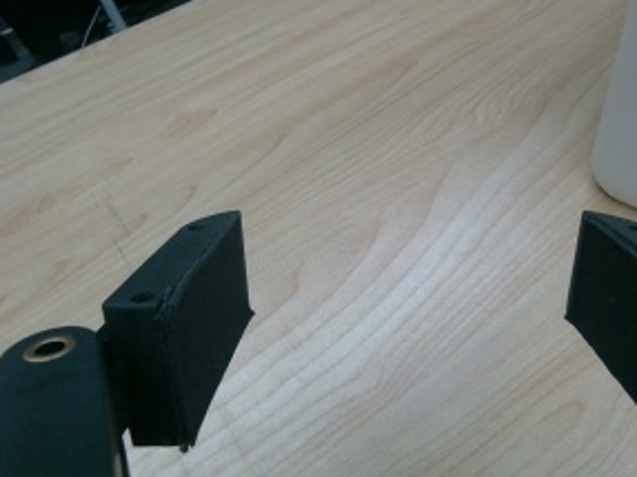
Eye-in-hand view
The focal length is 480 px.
direct distance the surface at <16, 260>–the surface at <100, 380> ... 26.9 cm
camera-to-surface at <373, 112> distance ... 31.5 cm
distance the surface at <373, 112> to the surface at <298, 14> ... 16.3 cm
the surface at <309, 240>–the surface at <167, 234> distance ... 8.4 cm
